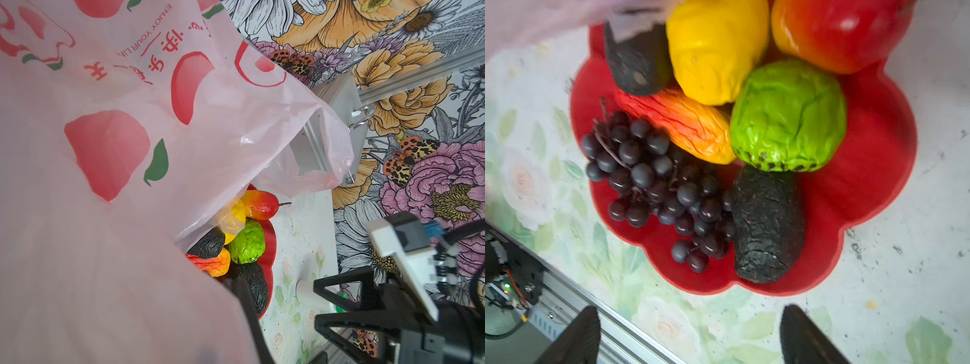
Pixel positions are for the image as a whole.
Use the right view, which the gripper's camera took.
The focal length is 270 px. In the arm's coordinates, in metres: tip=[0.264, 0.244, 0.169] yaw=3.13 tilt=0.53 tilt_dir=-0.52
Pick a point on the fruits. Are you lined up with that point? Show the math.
Fruits: at (717, 35)
Spot straight below the gripper: (752, 218)
Offset right in the image ~ -0.023 m
Offset up in the image ~ 0.106 m
Image right, in the arm's axes = (cos(yaw), sin(yaw)) = (cos(3.13), sin(3.13)) = (-1.000, 0.012)
Image up, in the arm's axes = (-sin(yaw), cos(yaw)) = (-0.012, -1.000)
Move = offset right * image right + offset up * image up = -0.023 * (-1.000, 0.012) + 0.106 * (-0.012, -1.000) = (0.022, -0.106) m
Goal = tip + move = (0.264, 0.244) + (0.022, -0.106) = (0.286, 0.138) m
Length of the move = sqrt(0.022**2 + (-0.106)**2) = 0.108 m
Lined up (within 0.02 m)? 0.108 >= 0.02, so no
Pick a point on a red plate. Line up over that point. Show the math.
Red plate: at (865, 162)
Spot straight below the gripper: (752, 218)
Offset right in the image ~ 0.063 m
Offset up in the image ~ 0.036 m
Image right, in the arm's axes = (cos(yaw), sin(yaw)) = (cos(3.13), sin(3.13)) = (-1.000, 0.012)
Image up, in the arm's axes = (-sin(yaw), cos(yaw)) = (-0.012, -1.000)
Move = offset right * image right + offset up * image up = 0.063 * (-1.000, 0.012) + 0.036 * (-0.012, -1.000) = (-0.063, -0.035) m
Goal = tip + move = (0.264, 0.244) + (-0.063, -0.035) = (0.201, 0.209) m
Length of the move = sqrt((-0.063)**2 + (-0.035)**2) = 0.072 m
Lined up before moving (within 0.02 m)? 0.072 >= 0.02, so no
